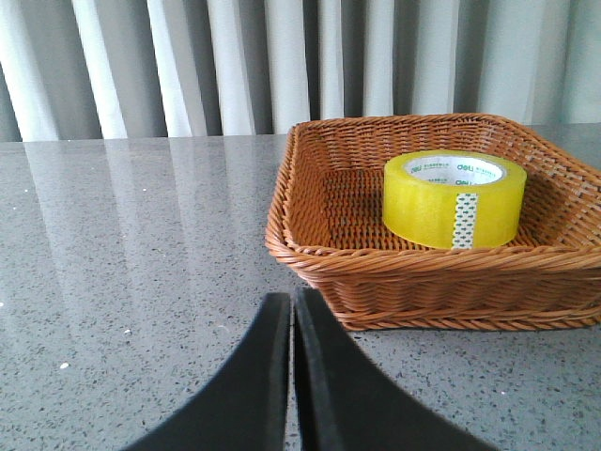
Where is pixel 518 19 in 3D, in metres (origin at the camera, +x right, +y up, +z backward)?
(0.317, 0.270, -0.676)

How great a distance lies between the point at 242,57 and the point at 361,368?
71.0cm

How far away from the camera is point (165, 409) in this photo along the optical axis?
24.9cm

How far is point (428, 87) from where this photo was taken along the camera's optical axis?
0.728 meters

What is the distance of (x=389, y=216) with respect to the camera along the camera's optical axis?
402mm

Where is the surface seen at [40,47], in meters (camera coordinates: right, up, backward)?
(-0.417, 0.252, -0.743)

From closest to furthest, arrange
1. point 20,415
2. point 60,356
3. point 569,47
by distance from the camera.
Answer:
1. point 20,415
2. point 60,356
3. point 569,47

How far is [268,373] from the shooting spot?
7.6 centimetres

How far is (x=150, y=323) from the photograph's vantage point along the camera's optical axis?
1.044 ft

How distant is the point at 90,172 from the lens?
0.629 metres

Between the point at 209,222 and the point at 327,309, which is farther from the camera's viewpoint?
the point at 209,222

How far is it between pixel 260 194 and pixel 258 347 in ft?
1.448

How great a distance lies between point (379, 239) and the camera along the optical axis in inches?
15.51

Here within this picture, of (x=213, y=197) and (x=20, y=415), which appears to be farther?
(x=213, y=197)

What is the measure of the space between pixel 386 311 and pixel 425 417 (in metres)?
0.230

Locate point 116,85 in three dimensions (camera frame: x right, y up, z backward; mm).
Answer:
(-297, 193, -749)

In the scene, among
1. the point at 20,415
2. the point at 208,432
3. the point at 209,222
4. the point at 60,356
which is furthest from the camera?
the point at 209,222

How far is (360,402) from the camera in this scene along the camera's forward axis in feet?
0.222

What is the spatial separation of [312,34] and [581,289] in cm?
58.4

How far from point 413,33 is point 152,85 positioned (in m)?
0.437

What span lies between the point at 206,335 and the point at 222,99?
1.751 feet

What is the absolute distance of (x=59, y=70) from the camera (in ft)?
2.532
